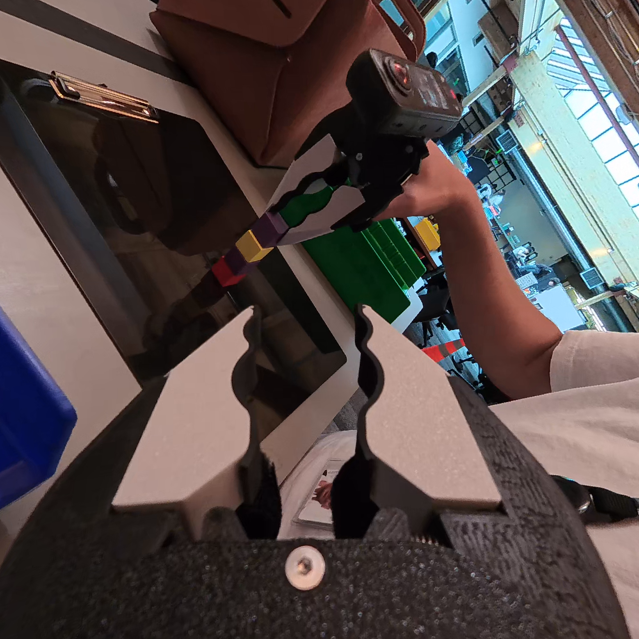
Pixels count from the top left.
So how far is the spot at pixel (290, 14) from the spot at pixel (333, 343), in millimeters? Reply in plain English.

Just about 435 millimeters.

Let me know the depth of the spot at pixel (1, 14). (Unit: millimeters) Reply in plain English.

348 millimeters, roughly.

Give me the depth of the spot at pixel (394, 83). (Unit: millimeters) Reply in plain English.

213 millimeters or so.

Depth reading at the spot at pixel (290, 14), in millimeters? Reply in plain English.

It's about 449 millimeters away.

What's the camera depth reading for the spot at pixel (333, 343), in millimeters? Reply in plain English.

Close to 503 millimeters.

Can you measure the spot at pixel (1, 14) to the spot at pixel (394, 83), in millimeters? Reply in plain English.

It's about 425 millimeters.

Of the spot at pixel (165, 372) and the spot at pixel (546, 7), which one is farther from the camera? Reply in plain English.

The spot at pixel (546, 7).

